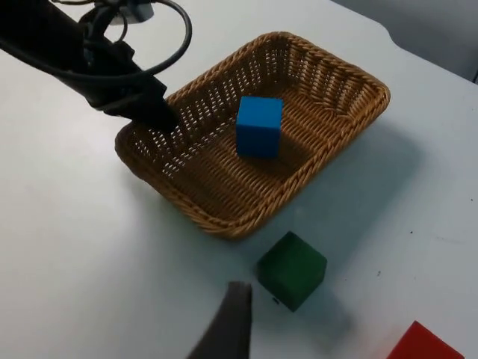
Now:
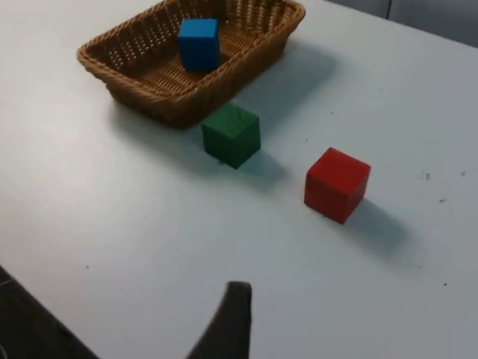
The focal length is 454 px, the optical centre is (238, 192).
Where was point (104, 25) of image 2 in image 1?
hidden
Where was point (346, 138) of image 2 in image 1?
[428, 276]
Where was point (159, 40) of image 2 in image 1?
[209, 111]
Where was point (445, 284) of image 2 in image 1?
out of view
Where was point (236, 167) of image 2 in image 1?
[294, 310]
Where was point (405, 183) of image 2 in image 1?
out of view
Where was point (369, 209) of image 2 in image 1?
out of view
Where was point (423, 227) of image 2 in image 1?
out of view
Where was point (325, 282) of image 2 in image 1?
out of view
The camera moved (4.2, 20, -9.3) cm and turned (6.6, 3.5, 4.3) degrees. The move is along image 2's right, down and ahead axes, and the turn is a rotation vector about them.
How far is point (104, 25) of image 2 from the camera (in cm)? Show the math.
In image 1: hidden, so can't triangulate
Depth by eye ≈ 78.8 cm
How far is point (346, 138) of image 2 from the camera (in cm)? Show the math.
In image 1: (428, 276)
Lens distortion: small
With the camera's turn undone = (428, 276) rotated by (-6.6, -3.5, -4.3) degrees = (408, 315)
Disparity in y = 315 - 138 = 177 px
Pixels from centre = 315 - 192 = 123 px
Depth = (focal length × move down - pixels from centre × move ahead) / disparity = (454 × 20 - 123 × (-9.3)) / 177 = (9080 - (-1143.9)) / 177 = 10223.9 / 177 = 57.8 cm
